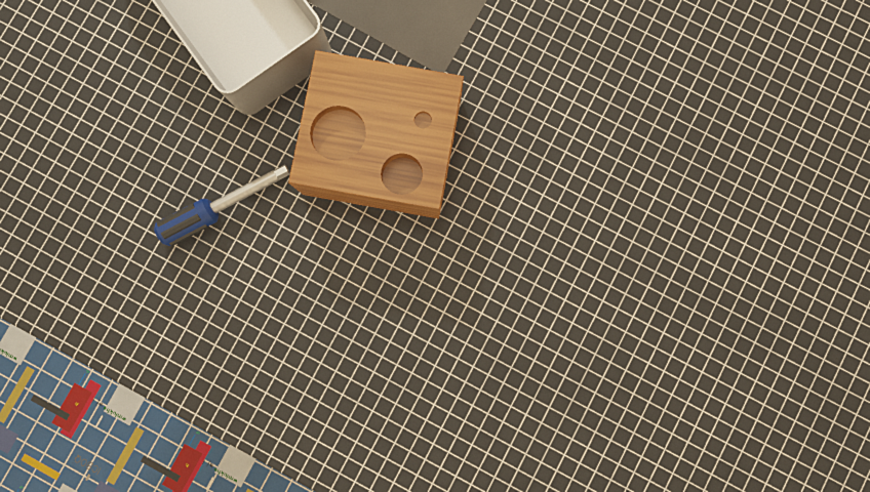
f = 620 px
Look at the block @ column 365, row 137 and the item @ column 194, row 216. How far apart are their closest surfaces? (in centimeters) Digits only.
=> 1.0
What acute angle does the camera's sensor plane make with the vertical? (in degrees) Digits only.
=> 85
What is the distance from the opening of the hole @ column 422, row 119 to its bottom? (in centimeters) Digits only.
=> 0.4
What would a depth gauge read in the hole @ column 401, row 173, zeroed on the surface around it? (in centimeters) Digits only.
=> 1.3
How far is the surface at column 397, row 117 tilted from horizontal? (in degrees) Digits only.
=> 0
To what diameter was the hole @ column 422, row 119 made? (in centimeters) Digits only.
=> 1.3
